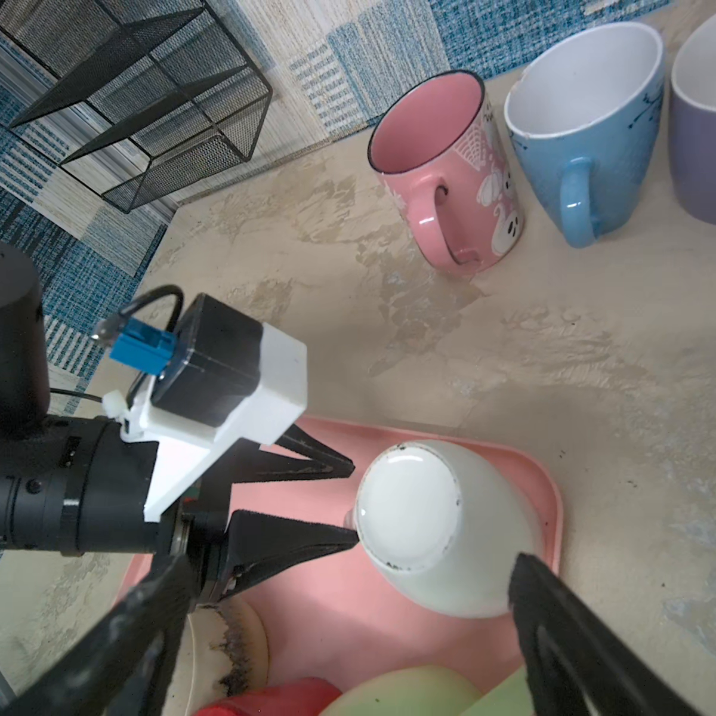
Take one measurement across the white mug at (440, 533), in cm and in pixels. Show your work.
Actual size ≈ 6.7 cm
Edges: (402, 594), (487, 461)
Size in the image = sqrt((487 - 402)^2 + (594 - 461)^2) = 158 px
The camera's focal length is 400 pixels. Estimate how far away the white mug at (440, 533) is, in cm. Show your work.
Depth = focal length * actual size / size in the image = 400 * 6.7 / 158 = 17.0 cm
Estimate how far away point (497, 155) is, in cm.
27.5
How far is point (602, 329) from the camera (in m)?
0.268
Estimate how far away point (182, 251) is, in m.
0.709
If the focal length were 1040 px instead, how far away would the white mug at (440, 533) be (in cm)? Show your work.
Depth = focal length * actual size / size in the image = 1040 * 6.7 / 158 = 44.1 cm
